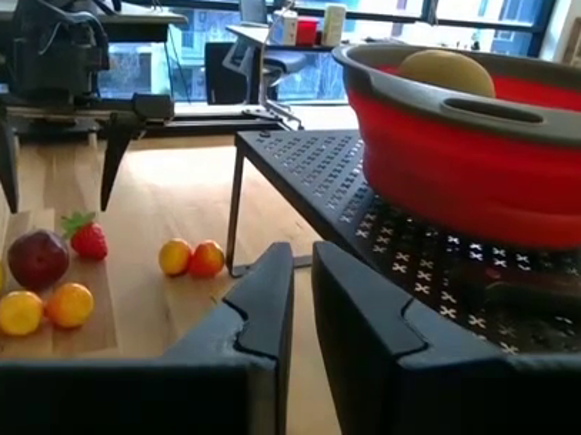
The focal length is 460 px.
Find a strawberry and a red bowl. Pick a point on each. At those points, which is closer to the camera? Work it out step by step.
Strawberry: at (86, 236), depth ≈ 42.4 cm
Red bowl: at (520, 169), depth ≈ 18.5 cm
Compare the depths: 18.5 < 42.4
Closer to the camera: red bowl
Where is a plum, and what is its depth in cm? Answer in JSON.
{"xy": [37, 250], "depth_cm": 36.9}
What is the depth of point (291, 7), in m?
3.326
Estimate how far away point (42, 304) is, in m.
0.335
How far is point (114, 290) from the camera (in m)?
0.388
